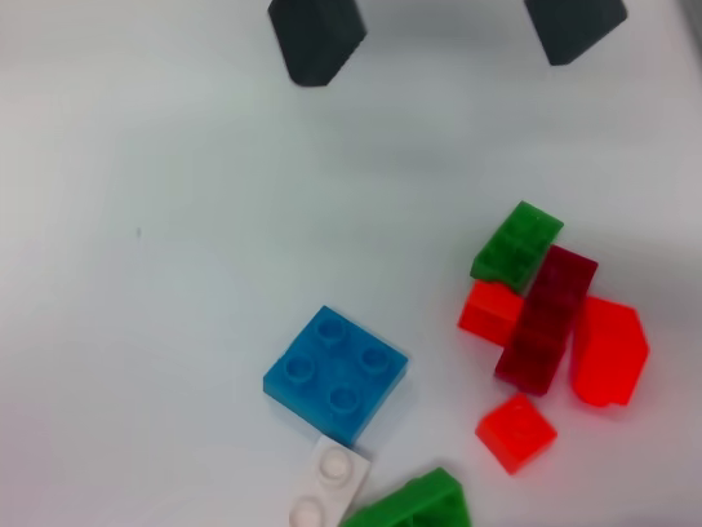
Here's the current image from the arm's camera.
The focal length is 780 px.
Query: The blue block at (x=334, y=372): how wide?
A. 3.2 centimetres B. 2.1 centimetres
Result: A
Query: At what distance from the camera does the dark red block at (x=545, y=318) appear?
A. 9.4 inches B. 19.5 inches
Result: A
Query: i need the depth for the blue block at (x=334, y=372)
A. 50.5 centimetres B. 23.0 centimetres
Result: B
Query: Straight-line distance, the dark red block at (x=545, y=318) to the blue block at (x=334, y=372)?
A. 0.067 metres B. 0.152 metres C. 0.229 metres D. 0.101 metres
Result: A
